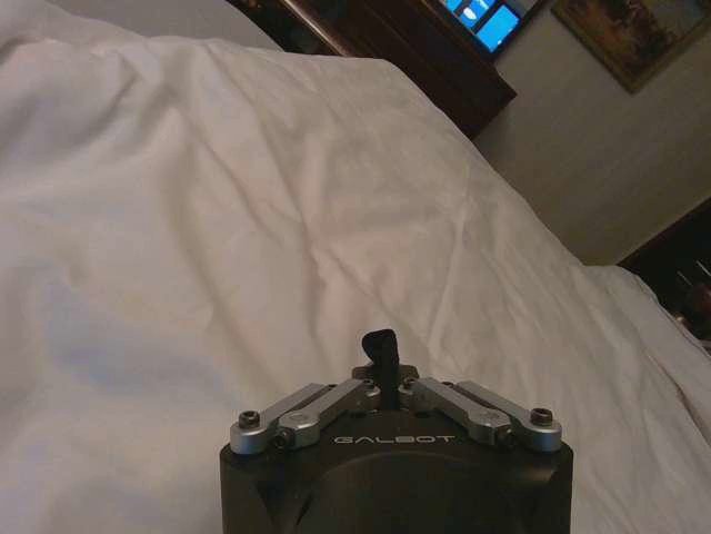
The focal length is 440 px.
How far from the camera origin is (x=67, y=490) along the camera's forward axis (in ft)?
0.435

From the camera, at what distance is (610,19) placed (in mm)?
2790

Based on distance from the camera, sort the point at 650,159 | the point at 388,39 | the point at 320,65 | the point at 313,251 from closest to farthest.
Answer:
the point at 313,251 → the point at 320,65 → the point at 388,39 → the point at 650,159

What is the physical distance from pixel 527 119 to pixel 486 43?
0.596 metres

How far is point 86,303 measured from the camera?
7.06 inches

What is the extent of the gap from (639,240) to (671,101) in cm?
98.7

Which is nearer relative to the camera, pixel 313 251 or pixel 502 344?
pixel 313 251

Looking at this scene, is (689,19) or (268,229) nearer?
(268,229)

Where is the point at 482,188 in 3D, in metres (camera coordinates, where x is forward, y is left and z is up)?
(0.952, -0.272, 0.183)

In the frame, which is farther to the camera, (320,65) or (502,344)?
(320,65)

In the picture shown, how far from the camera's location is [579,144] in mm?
3127

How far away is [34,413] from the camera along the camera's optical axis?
14.3cm

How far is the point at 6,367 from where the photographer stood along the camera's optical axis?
0.148m

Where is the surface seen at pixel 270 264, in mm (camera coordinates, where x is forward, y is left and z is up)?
(263, 52, 5)

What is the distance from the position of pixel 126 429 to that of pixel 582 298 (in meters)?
0.915

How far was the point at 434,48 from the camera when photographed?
2.627m

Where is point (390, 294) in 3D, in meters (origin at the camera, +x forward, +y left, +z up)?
(0.357, -0.027, -0.017)

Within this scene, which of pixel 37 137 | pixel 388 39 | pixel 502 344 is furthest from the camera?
pixel 388 39

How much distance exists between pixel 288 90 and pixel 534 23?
3.057 metres

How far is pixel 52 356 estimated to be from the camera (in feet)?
0.519

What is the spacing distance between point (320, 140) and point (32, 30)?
0.258 m

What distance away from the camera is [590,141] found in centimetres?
310.5

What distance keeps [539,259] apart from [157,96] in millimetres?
744
